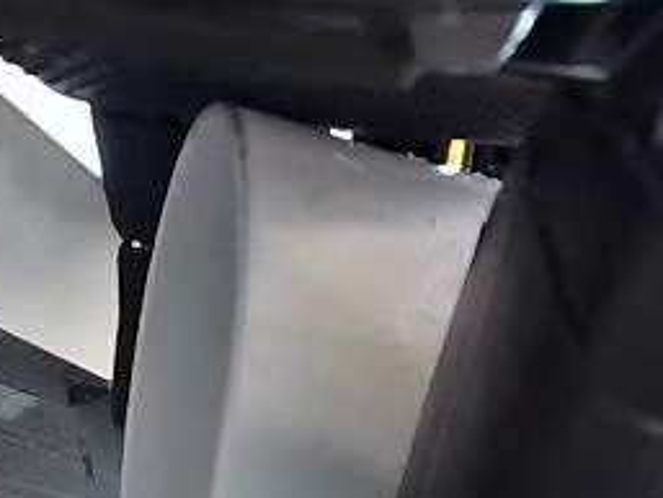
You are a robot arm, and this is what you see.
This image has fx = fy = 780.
Question: Depth to point (465, 476), please.
A: 9.3cm B: 3.9cm C: 6.0cm
Answer: C

Question: Kindly provide the distance between point (336, 370) and point (566, 321).
A: 3.1cm B: 1.3cm C: 0.9cm D: 2.0cm
Answer: A

Question: I'd like the distance from the camera to point (94, 9).
A: 5.9cm B: 1.6cm C: 3.1cm
Answer: A

